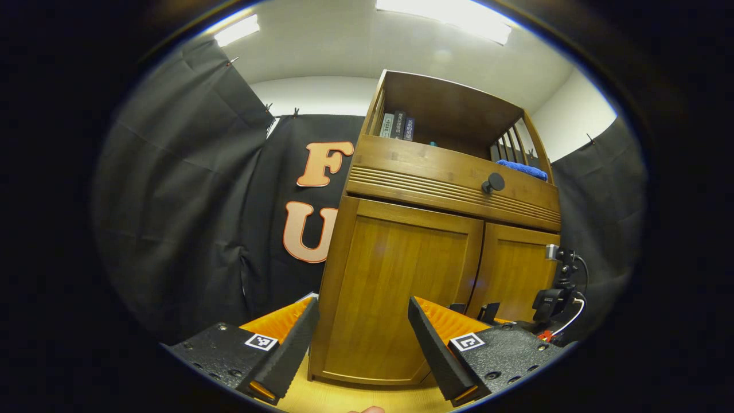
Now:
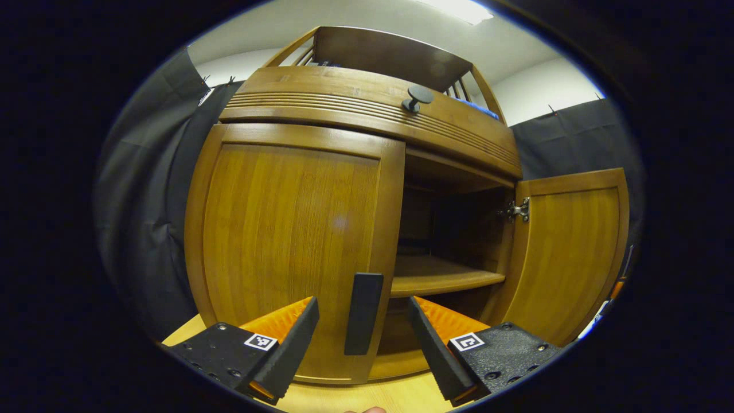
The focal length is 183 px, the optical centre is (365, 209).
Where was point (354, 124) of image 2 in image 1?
[452, 209]
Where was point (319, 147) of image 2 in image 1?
[430, 226]
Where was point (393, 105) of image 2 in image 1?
[476, 188]
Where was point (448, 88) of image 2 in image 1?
[503, 135]
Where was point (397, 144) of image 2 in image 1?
[479, 222]
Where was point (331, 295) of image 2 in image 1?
hidden
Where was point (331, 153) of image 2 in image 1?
[438, 231]
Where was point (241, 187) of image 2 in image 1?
[377, 252]
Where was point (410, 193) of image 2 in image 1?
hidden
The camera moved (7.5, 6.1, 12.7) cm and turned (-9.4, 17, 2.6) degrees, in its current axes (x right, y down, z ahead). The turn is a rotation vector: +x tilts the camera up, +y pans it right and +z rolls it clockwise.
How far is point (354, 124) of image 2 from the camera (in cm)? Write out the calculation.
Same point in image 1: (452, 209)
Lens distortion: too large to triangulate
Depth by eye ≈ 20.6 cm
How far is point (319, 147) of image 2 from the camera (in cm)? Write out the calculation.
Same point in image 1: (430, 226)
Lens distortion: too large to triangulate
Depth by eye ≈ 19.5 cm
